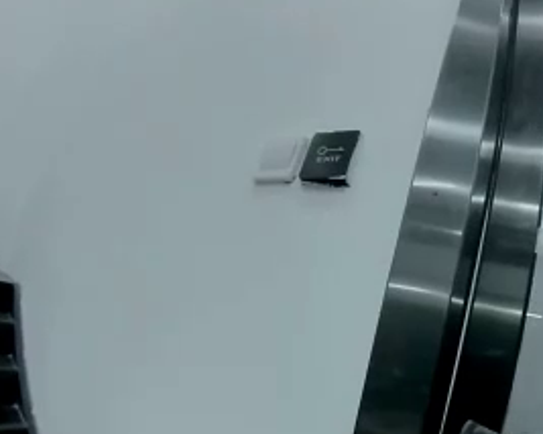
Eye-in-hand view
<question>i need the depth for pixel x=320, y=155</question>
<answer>It's roughly 0.504 meters from the lens.</answer>
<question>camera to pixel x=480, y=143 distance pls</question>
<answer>Pixel x=480, y=143 sits about 0.317 meters away.</answer>
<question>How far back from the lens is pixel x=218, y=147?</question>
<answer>It's about 0.702 meters away.</answer>
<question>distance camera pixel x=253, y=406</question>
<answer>Looks like 0.399 meters.</answer>
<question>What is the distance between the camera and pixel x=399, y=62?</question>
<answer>Pixel x=399, y=62 sits about 0.507 meters away.</answer>
